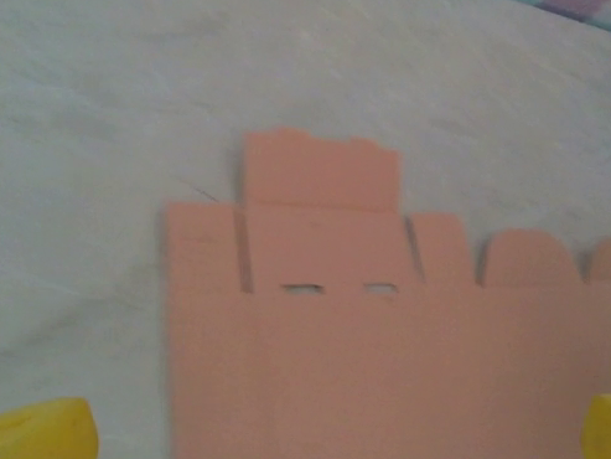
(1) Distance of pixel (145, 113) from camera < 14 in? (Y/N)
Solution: Y
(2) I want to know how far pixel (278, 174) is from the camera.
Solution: 10.7 in
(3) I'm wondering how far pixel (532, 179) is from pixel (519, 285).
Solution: 3.9 in
